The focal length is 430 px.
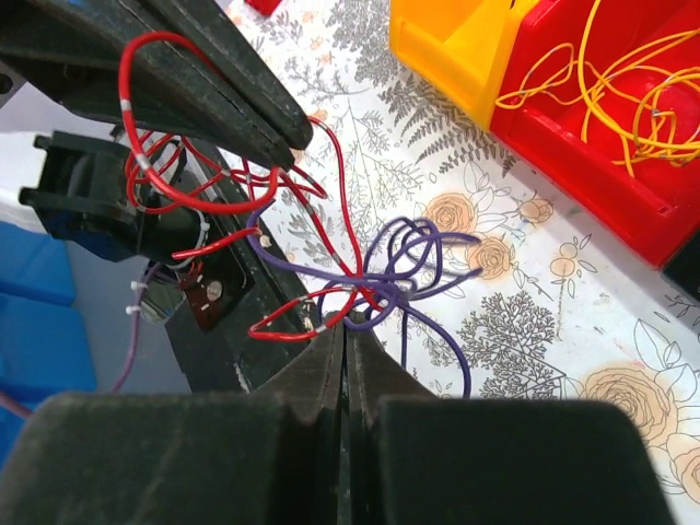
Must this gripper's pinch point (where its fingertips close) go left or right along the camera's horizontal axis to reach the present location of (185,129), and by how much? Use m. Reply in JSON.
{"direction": "left", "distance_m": 0.042}

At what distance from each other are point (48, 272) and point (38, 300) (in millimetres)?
48

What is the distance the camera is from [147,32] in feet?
0.279

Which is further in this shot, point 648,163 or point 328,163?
point 328,163

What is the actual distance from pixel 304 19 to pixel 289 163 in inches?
16.67

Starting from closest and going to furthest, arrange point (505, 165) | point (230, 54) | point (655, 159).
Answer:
point (230, 54) < point (655, 159) < point (505, 165)

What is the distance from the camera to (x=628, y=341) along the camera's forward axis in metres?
0.214

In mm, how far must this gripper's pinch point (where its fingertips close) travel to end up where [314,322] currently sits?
192

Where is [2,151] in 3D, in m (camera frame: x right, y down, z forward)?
(-0.251, -0.084, 0.306)

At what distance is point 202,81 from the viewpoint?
0.295ft

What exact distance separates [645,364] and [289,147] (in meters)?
0.205

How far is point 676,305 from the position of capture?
0.207m

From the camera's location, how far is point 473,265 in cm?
27.1

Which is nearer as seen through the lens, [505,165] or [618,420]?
[618,420]

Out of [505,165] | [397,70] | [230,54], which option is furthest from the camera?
[397,70]

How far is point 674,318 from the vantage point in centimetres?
20.6

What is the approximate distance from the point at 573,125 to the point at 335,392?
0.243m

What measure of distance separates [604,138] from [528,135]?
0.051m

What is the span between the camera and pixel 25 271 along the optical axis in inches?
20.43

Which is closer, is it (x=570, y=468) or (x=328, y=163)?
(x=570, y=468)

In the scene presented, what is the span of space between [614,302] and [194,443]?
0.794 ft

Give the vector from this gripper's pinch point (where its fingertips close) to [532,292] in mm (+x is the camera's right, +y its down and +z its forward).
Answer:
(106, -5, 97)

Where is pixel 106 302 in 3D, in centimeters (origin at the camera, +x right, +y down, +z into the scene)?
(-29.4, 4.2, 51.5)

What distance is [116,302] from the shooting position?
1.648 feet

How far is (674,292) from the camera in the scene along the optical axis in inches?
8.25

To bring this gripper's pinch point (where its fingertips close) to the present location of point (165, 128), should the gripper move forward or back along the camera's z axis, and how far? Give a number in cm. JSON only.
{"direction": "back", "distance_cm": 3.4}

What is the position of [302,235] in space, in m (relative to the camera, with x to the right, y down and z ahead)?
(-0.040, -0.026, 0.361)
